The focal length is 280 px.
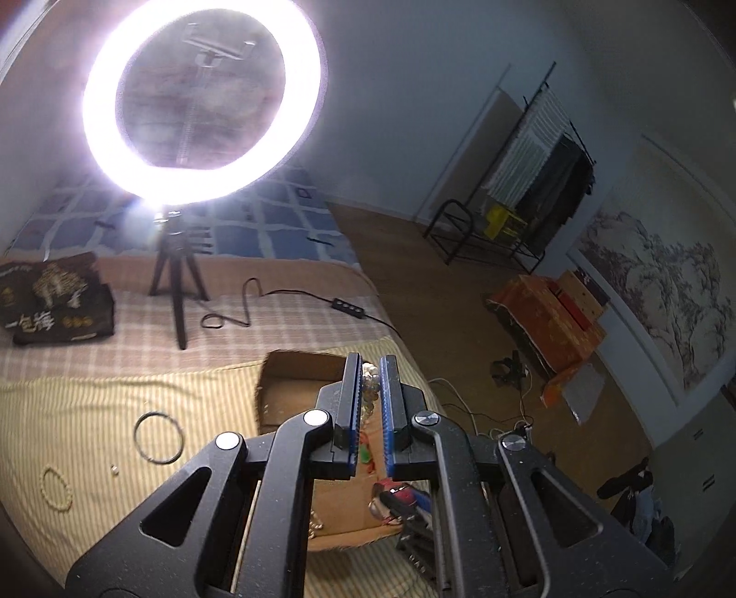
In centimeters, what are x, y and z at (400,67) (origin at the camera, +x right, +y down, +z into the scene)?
(18.6, -131.1, 128.8)

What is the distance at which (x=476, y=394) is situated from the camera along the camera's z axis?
1072 millimetres

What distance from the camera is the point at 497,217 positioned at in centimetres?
200.4

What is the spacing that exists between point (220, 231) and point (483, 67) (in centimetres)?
198.4

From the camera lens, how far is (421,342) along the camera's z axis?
1.186 meters

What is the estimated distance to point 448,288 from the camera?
1669mm

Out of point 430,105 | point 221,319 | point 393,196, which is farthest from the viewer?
point 393,196

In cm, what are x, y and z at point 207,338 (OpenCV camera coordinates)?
(-25.7, 7.7, 39.5)

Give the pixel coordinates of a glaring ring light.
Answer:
(203, 97)

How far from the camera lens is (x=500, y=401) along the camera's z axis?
1101 mm

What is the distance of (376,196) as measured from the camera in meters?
1.972

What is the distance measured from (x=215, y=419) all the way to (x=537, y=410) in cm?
142.5

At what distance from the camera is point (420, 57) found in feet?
4.140

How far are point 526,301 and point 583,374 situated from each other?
998mm

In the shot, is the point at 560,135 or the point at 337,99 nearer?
the point at 337,99

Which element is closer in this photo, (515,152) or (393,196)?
(515,152)

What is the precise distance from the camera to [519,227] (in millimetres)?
2103

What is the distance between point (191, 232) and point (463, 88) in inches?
74.50
